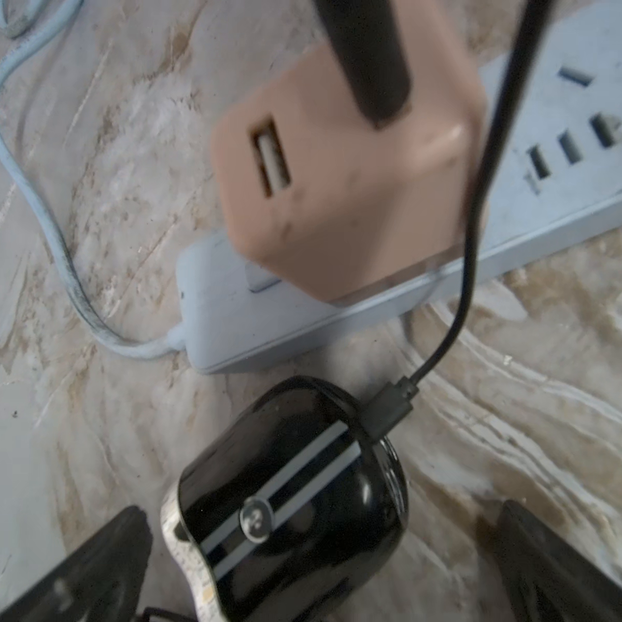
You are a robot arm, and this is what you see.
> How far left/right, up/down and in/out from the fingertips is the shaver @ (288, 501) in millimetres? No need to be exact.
Left by 8 millimeters, up by 12 millimeters, back by 4 millimeters.
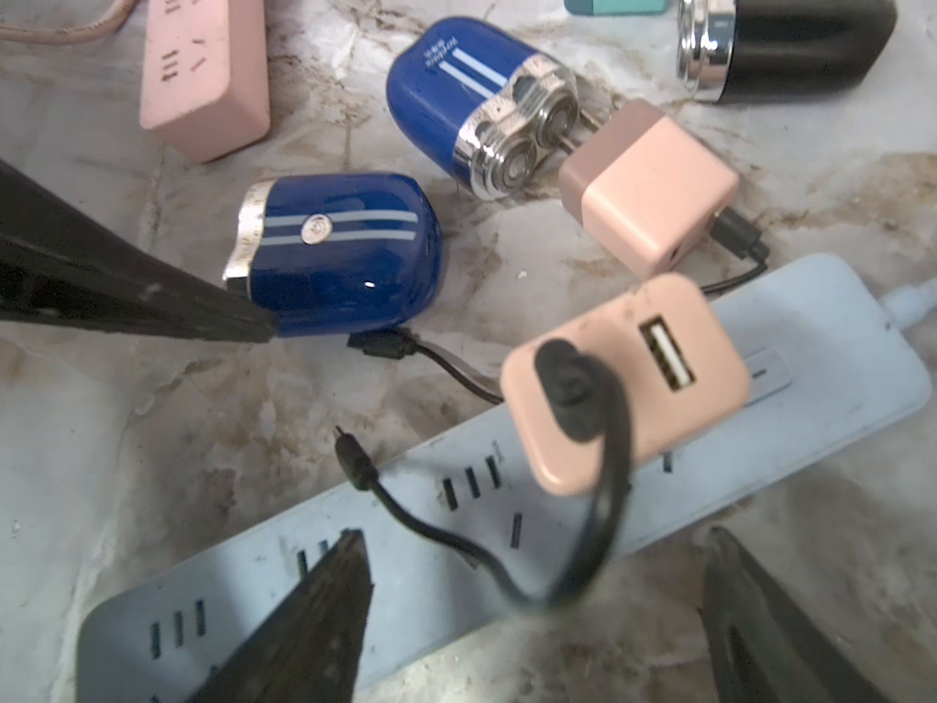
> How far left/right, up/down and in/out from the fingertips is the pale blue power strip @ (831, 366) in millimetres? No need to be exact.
Right by 73 millimeters, up by 20 millimeters, forward by 33 millimeters.
